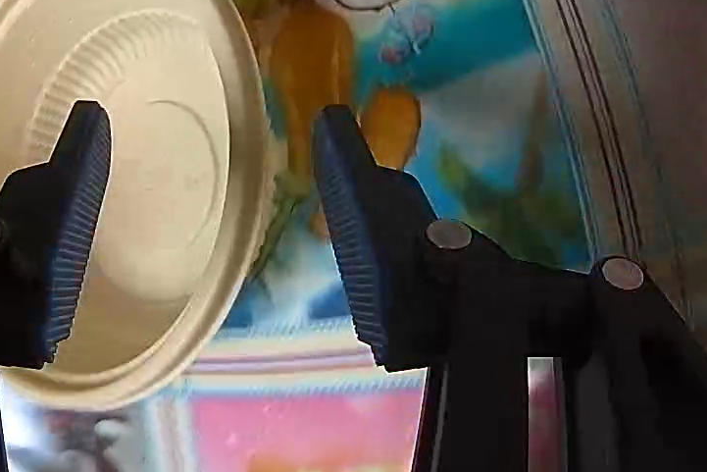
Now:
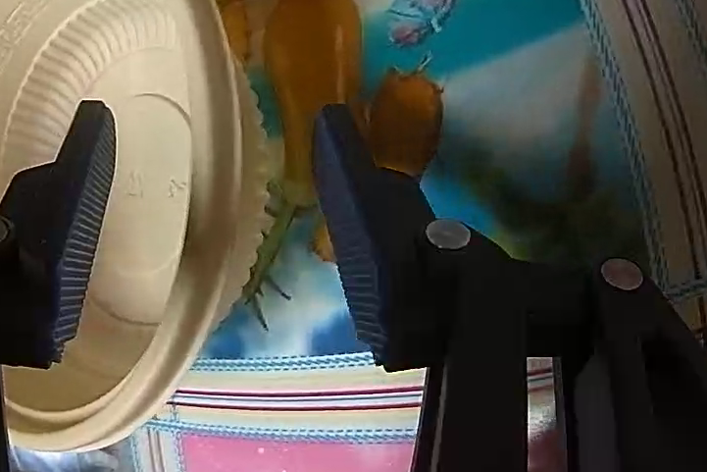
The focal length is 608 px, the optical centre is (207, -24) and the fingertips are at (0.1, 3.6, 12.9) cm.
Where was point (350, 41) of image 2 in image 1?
[345, 59]
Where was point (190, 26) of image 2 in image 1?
[215, 45]
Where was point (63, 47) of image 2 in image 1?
[84, 58]
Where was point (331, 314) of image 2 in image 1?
[328, 284]
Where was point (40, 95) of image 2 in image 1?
[62, 101]
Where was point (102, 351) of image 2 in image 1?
[121, 326]
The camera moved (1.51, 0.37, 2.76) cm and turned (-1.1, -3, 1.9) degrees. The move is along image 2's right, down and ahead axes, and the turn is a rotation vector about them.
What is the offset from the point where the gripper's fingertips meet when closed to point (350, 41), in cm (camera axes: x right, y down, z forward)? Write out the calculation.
In image 1: (345, 59)
Lens distortion: small
Corrected for the turn = (345, 59) rotated by (1.1, 3, -1.9) degrees = (381, 43)
Disparity in x = 381 - 350 = 31 px
Pixels from centre = 381 - 207 = 174 px
Depth = (focal length * move right - pixels from centre * move ahead) / disparity = (608 * 1.51 - 174 * 2.76) / 31 = (918.08 - 480.24) / 31 = 437.84 / 31 = 14.1 cm
Right of the camera = (x - centre x) * depth / focal length = (350 - 207) * 14.1 / 608 = 3.3 cm
Down from the camera = (y - centre y) * depth / focal length = (41 - (-24)) * 14.1 / 608 = 1.5 cm
From the fingertips = (right, down, depth) - fingertips = (3.3, 1.5, 14.1) - (0.1, 3.6, 12.9) = (3.2, -2.1, 1.2) cm
Between the fingers? no
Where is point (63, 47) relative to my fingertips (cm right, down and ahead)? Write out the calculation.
In image 1: (84, 58)
Lens distortion: small
Corrected for the turn = (84, 58) rotated by (1.1, 3, -1.9) degrees = (120, 49)
Disparity in x = 120 - 63 = 57 px
Pixels from centre = 120 - 207 = -87 px
Depth = (focal length * move right - pixels from centre * move ahead) / disparity = (608 * 1.51 - (-87) * 2.76) / 57 = (918.08 - (-240.12)) / 57 = 1158.2 / 57 = 20.3 cm
Right of the camera: about -5.0 cm
Down from the camera: about 2.4 cm
From the fingertips = (right, down, depth) - fingertips = (-5.0, 2.4, 20.3) - (0.1, 3.6, 12.9) = (-5.1, -1.2, 7.4) cm
Between the fingers? no
